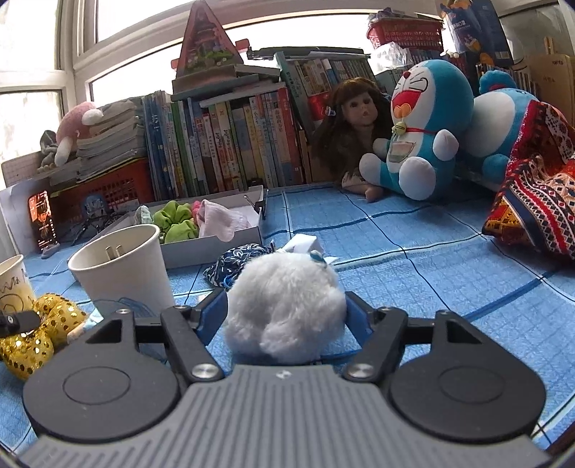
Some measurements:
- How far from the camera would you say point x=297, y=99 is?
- Approx. 22.6 inches.
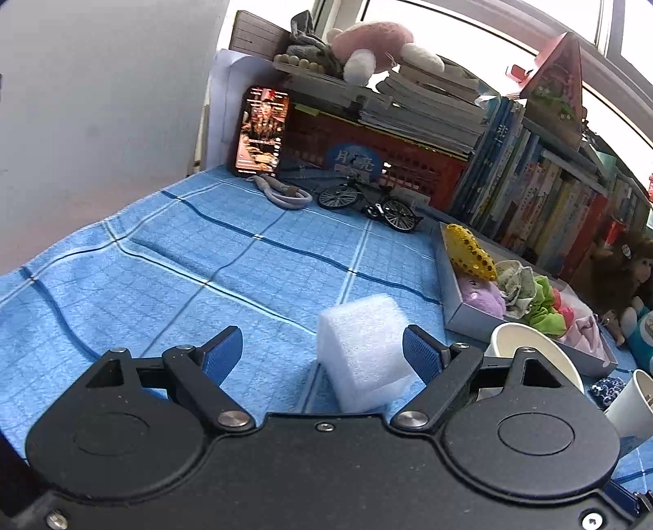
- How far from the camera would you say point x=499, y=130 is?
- Approx. 18.2 inches.
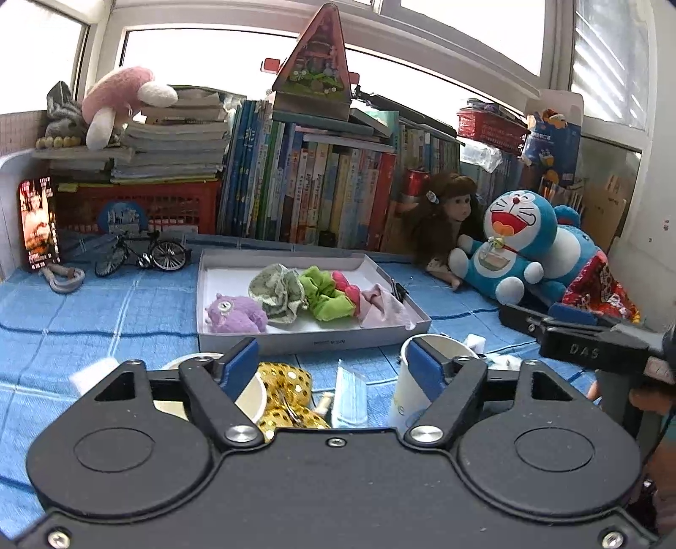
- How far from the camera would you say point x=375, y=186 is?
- Approx. 27.6 inches.
